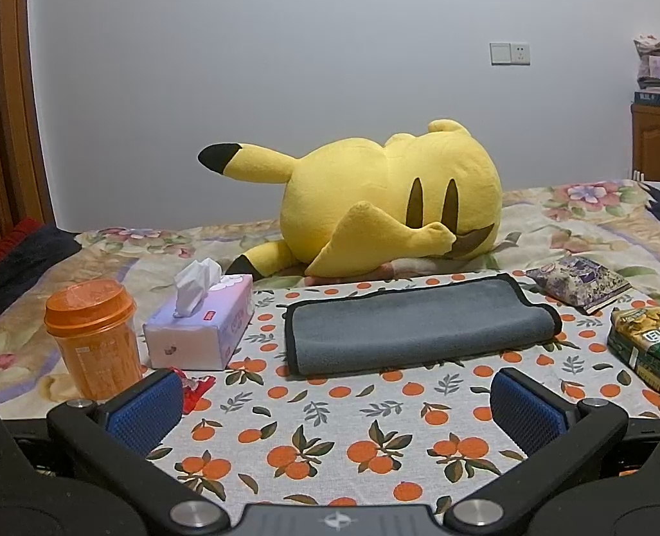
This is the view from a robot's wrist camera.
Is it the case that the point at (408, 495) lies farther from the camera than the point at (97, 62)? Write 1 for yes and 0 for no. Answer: 0
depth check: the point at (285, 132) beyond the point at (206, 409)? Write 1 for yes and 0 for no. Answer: 1
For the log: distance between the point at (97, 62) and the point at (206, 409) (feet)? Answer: around 5.8 feet
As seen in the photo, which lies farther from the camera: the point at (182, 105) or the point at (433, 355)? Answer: the point at (182, 105)
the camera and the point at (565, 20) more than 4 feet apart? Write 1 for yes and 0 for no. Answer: 1
